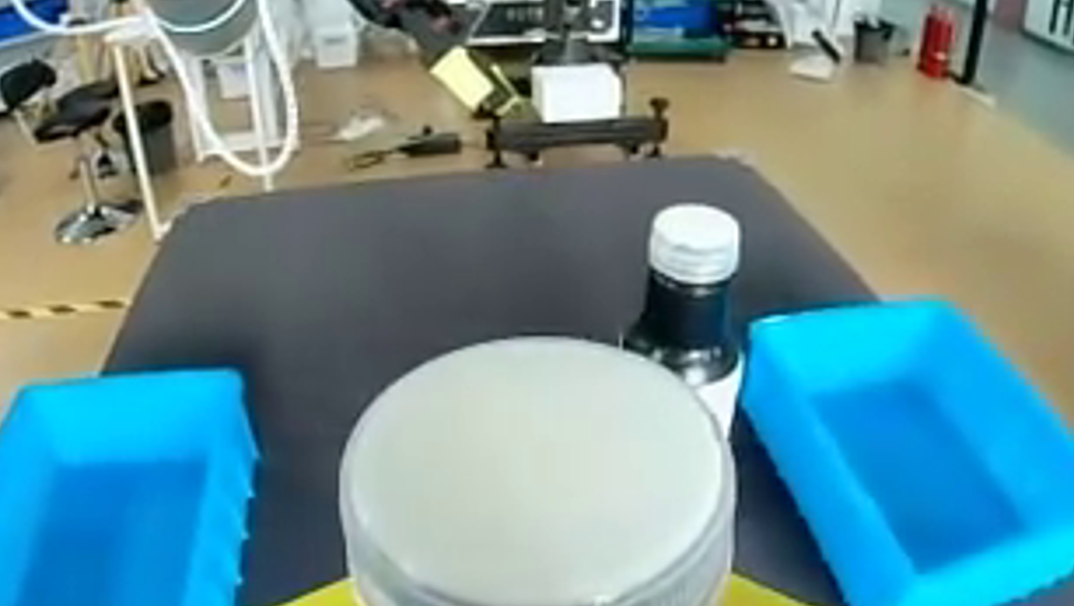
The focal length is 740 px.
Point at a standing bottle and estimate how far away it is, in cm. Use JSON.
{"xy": [687, 288], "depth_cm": 32.7}
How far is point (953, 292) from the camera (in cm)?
213.0
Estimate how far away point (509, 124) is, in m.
2.644
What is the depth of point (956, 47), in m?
4.093
